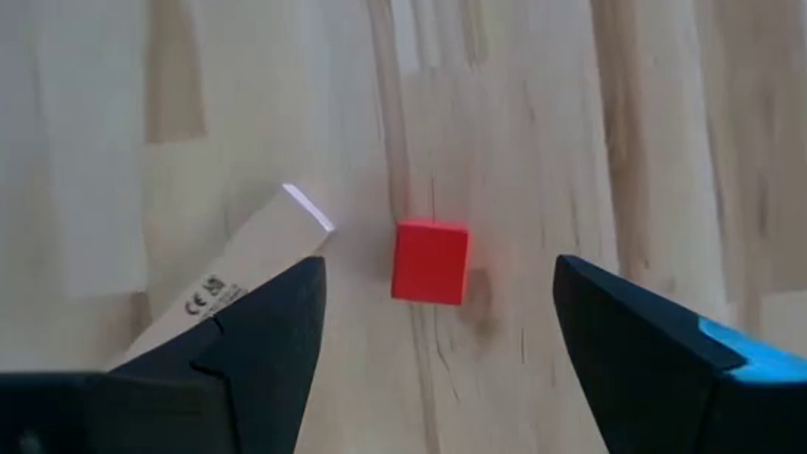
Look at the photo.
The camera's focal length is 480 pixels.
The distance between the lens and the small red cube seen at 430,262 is nineteen centimetres.
